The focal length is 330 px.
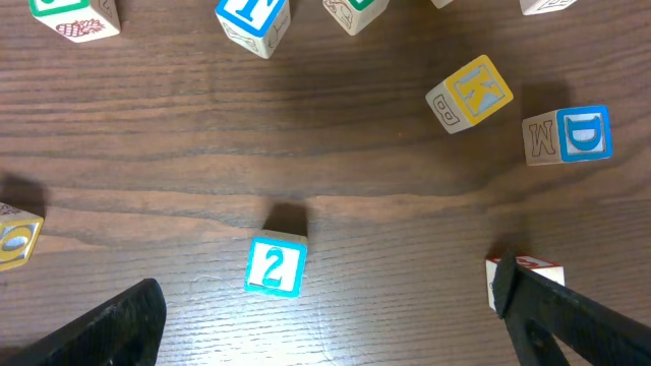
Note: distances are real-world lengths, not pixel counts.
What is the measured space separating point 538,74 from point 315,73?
0.15 meters

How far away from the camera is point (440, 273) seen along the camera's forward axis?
0.684 ft

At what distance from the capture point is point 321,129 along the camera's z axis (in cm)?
20.7

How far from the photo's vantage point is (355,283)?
20.6 cm

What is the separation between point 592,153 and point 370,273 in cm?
14.4

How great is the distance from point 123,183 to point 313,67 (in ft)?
0.45

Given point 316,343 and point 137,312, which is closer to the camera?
point 137,312

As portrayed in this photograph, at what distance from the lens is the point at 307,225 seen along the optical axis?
205mm

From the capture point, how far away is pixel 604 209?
214 millimetres

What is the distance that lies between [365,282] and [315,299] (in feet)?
0.11

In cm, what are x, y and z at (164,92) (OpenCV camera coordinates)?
(-9.7, -5.5, 20.3)

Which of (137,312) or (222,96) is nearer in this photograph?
(137,312)

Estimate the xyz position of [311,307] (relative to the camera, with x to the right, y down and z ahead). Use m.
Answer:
(-0.006, 0.078, 0.205)

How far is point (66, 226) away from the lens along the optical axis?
7.83 inches

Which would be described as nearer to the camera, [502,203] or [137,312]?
[137,312]

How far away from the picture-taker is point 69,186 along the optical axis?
0.20 m

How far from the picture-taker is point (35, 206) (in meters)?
0.20
